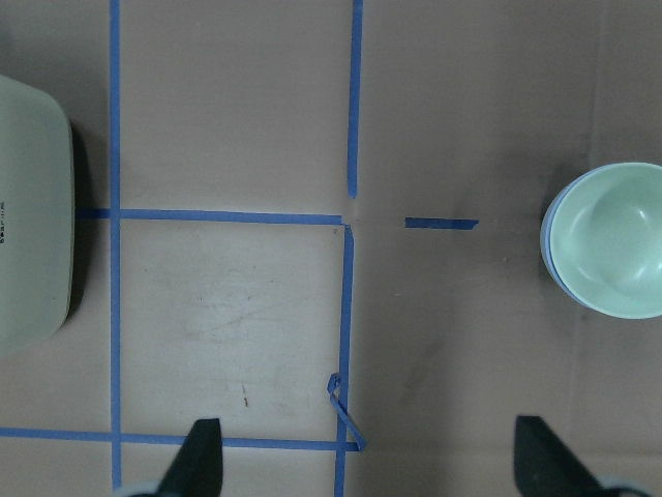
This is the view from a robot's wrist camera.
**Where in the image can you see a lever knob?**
I can't tell, because I don't see any lever knob.

**Can you see the green bowl? Yes or no?**
Yes.

**What distance is point (600, 414) from the camera at? (Unit: m) Tell me briefly.**
I'd estimate 0.499 m.

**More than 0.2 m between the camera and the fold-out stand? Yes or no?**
I don't see the fold-out stand anywhere in the frame.

